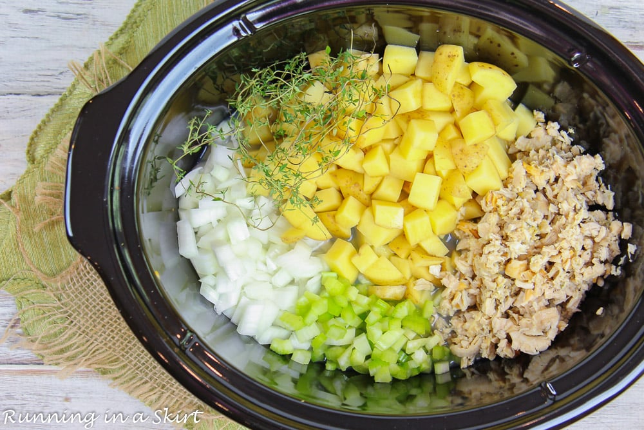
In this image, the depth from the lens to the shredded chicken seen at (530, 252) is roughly 32.1 centimetres.
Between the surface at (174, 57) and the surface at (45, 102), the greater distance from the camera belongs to the surface at (45, 102).
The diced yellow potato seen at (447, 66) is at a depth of 31.3 centimetres.
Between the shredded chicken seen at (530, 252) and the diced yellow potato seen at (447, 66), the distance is 10.1 centimetres.
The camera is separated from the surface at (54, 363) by 34.7 centimetres.
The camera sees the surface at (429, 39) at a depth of 32.2 centimetres.
